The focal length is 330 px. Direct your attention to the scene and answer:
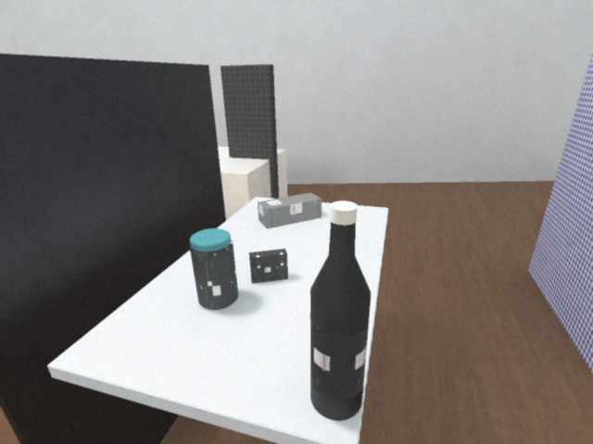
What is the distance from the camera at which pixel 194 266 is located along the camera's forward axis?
653mm

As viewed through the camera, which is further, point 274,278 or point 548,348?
point 548,348

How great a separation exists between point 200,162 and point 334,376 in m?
0.962

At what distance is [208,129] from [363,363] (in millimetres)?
1038

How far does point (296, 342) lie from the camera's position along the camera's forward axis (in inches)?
23.42

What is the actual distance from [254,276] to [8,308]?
1.535ft

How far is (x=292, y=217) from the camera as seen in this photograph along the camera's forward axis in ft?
3.513

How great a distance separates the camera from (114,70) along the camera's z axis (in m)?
0.808

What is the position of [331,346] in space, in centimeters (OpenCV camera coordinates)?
(4.3, 15.3, 40.9)

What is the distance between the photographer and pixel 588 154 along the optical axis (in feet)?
5.056

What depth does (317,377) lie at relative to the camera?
17.53 inches

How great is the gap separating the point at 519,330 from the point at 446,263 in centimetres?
64.3

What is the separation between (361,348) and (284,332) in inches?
9.04

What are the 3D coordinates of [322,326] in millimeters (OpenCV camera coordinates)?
(32, 127, 404)

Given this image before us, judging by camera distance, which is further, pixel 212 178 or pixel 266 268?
pixel 212 178

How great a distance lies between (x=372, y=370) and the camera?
139.6 centimetres

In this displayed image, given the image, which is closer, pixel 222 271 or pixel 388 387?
pixel 222 271

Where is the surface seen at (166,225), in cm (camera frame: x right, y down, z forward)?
(-41.0, 1.0, 105.2)

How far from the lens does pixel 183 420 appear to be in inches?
47.52

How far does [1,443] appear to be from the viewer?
3.746 feet

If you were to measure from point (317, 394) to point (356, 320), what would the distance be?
5.62 inches

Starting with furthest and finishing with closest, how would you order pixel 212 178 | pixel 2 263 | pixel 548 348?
1. pixel 548 348
2. pixel 212 178
3. pixel 2 263

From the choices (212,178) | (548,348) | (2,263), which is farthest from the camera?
(548,348)
